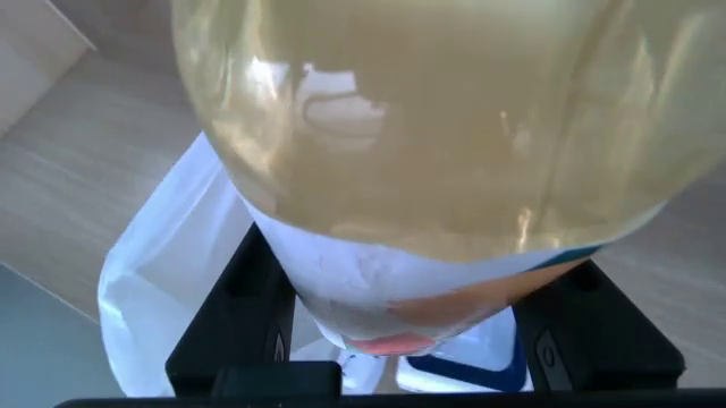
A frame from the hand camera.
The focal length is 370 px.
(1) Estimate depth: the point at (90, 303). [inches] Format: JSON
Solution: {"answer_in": 14.1}
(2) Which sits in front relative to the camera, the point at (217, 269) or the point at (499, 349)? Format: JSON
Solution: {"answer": "point at (499, 349)"}
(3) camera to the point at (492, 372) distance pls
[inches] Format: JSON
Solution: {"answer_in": 11.0}
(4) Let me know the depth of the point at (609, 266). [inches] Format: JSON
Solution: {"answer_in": 12.3}
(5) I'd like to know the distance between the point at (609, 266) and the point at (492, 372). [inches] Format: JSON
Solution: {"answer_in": 5.4}
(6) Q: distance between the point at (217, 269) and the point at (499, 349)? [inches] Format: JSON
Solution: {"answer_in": 10.0}
